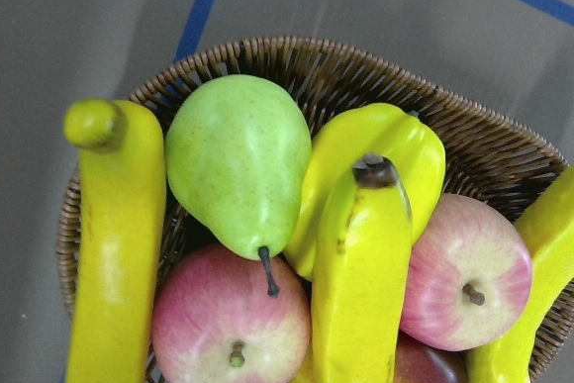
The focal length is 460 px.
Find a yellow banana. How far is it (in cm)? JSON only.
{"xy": [117, 136], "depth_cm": 15.7}
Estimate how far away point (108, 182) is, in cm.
18.2
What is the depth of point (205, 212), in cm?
20.2
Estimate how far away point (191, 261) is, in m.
0.237
